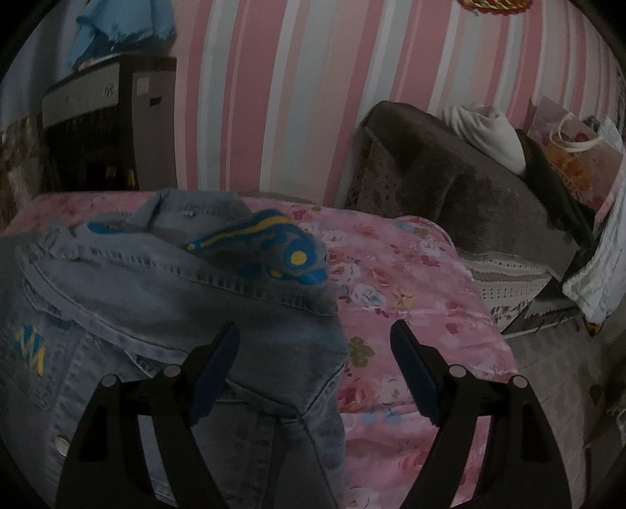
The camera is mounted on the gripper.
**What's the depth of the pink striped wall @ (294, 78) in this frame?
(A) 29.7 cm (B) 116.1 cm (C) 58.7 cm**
C

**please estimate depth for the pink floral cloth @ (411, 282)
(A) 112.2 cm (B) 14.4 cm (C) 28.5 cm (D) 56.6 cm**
C

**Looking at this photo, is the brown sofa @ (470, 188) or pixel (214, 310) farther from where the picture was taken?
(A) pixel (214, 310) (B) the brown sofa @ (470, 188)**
B

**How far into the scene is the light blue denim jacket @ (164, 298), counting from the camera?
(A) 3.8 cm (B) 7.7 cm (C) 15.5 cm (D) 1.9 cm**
C

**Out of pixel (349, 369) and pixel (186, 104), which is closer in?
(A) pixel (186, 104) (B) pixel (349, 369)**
B

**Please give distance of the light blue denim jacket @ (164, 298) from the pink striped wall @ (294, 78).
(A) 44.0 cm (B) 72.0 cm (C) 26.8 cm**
B

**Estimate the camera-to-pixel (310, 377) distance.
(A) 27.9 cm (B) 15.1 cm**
B

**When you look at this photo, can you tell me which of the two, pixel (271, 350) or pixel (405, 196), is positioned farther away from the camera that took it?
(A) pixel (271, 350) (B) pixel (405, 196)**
B

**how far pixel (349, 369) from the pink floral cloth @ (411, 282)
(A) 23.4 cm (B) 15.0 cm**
B

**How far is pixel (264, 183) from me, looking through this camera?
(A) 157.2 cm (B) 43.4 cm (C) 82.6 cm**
C

